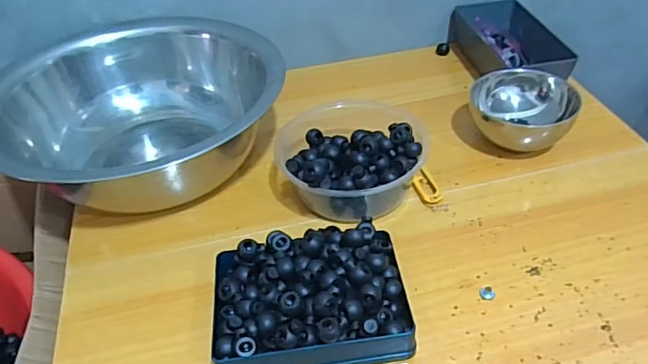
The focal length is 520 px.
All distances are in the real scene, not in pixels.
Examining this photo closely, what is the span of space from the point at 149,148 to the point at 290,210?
0.206 meters

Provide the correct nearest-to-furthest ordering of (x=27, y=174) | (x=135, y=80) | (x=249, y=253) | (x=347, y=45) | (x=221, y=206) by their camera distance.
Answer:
(x=249, y=253)
(x=27, y=174)
(x=221, y=206)
(x=135, y=80)
(x=347, y=45)

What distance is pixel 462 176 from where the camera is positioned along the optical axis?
0.530 m

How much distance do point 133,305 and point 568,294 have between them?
1.191 ft

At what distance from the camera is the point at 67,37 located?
0.630 meters

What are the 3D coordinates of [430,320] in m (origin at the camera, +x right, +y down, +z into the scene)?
(0.085, 0.111, 0.401)

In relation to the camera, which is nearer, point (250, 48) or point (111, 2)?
point (250, 48)

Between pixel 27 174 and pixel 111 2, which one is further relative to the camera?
pixel 111 2

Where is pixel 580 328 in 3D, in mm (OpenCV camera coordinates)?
(200, 114, 382)

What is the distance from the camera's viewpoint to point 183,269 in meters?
0.465

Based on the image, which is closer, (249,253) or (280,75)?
(249,253)

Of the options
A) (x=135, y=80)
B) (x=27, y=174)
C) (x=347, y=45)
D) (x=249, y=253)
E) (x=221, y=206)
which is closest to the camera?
(x=249, y=253)

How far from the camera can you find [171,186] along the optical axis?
1.759 feet

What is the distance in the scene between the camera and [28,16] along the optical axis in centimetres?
61.5

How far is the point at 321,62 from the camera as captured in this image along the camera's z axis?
2.419 feet

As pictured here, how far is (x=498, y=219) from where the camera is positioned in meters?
0.479

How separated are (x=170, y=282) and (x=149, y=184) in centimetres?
11.7

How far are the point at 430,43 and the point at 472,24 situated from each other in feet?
0.228

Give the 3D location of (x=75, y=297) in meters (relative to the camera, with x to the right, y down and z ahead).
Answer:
(-0.214, 0.101, 0.455)

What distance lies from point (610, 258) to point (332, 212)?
25.1 centimetres

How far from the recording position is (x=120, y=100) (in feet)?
1.916

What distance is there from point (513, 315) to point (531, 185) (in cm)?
16.5

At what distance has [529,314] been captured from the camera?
1.296 ft
